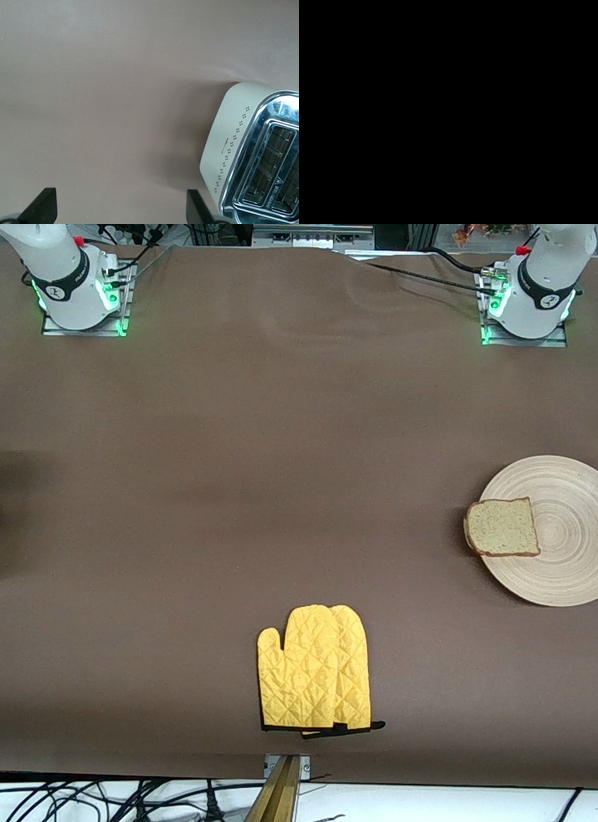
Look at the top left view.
My fingers vs the toaster at pixel column 265, row 152: how far apart, left to right in cm? Digits only. Count left as positive.
-22.8
What's the remaining forward stroke to the toaster at pixel column 265, row 152 in cm? Digits only.
20.3
